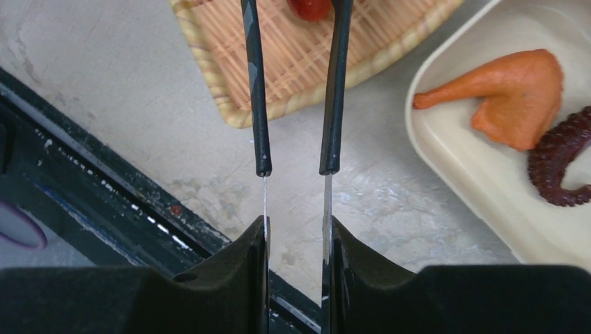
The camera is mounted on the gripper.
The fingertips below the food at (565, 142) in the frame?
yep
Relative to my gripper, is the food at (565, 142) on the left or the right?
right
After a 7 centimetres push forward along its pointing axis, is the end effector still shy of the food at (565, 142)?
nope
